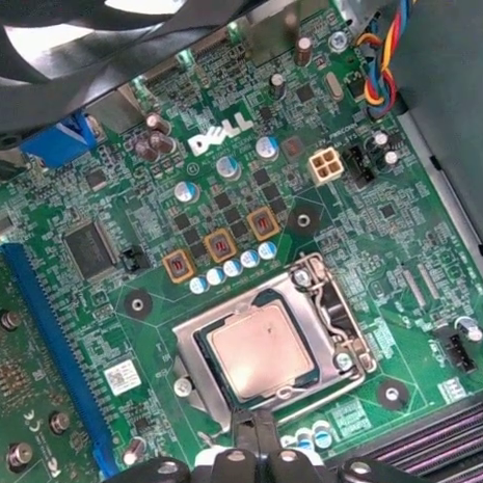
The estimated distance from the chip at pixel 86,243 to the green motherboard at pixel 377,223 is twelve centimetres.
